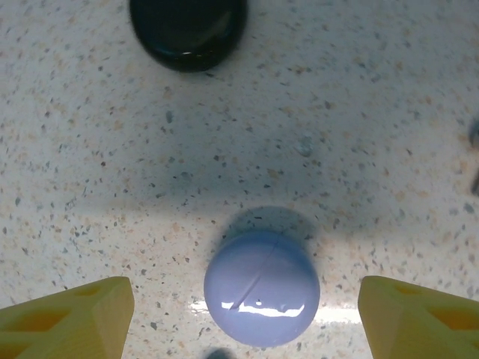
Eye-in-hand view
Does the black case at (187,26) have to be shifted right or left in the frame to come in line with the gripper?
Right.
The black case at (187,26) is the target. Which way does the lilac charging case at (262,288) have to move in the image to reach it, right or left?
Left.
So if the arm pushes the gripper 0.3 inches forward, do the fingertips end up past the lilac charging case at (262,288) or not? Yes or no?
No.
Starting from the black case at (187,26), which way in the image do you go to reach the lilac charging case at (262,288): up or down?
Down.
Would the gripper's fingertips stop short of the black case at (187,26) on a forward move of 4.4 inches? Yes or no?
No.
